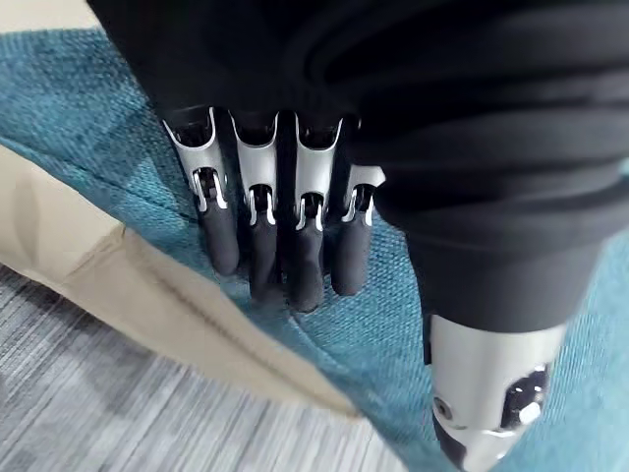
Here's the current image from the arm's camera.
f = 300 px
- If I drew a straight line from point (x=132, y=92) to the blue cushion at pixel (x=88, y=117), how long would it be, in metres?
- approx. 0.018m
